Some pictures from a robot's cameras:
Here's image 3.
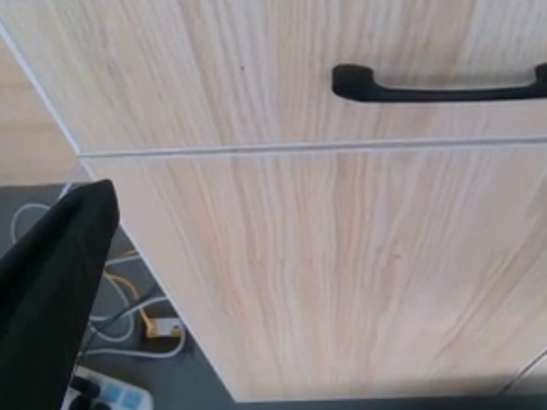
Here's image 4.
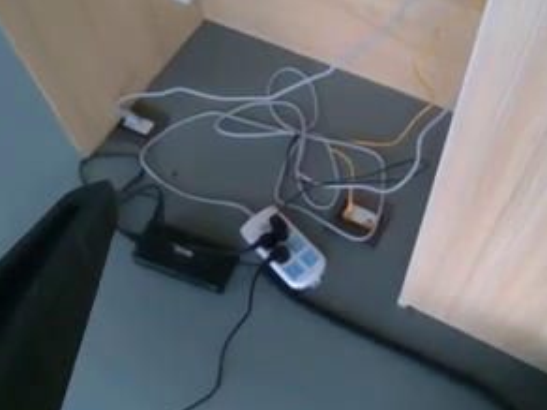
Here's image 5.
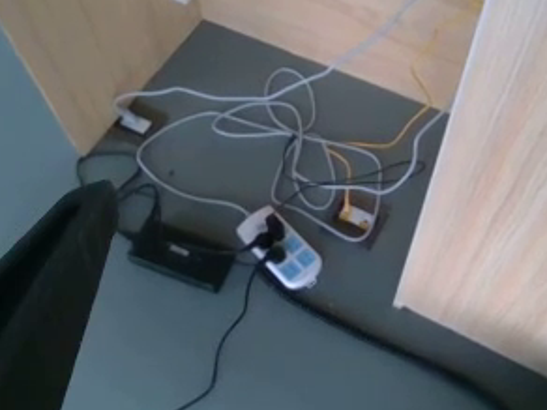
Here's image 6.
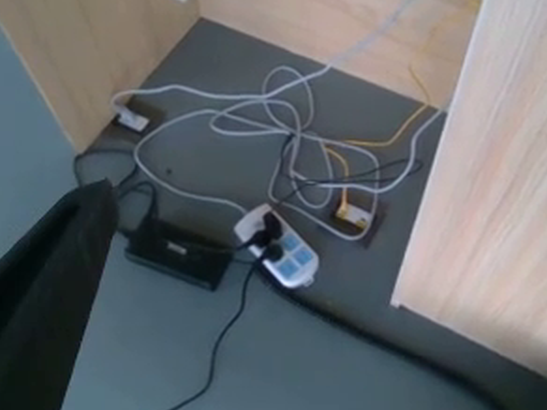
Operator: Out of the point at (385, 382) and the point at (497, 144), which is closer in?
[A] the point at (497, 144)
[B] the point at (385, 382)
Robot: A
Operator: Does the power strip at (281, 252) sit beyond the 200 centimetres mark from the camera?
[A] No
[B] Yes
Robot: A
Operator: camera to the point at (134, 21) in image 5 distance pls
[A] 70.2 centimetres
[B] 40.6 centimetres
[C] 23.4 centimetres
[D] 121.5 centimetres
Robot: D
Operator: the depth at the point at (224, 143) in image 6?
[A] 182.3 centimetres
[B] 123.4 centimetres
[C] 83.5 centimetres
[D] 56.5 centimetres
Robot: B
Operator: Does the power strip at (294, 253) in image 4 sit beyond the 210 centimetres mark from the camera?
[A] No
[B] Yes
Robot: A
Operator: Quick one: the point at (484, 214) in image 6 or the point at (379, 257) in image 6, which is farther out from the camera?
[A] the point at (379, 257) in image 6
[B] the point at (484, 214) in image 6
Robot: A
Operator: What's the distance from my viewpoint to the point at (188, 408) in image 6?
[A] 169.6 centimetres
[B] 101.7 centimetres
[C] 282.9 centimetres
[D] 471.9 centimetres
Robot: B
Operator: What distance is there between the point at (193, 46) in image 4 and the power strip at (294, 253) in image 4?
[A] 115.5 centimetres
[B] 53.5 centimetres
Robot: B
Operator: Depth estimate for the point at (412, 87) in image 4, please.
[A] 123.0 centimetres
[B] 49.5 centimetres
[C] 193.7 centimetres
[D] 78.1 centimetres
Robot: A
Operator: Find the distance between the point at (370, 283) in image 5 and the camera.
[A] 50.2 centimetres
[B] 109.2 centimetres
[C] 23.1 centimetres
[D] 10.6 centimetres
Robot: B
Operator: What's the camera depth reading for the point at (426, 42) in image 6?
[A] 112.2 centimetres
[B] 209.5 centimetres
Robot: A
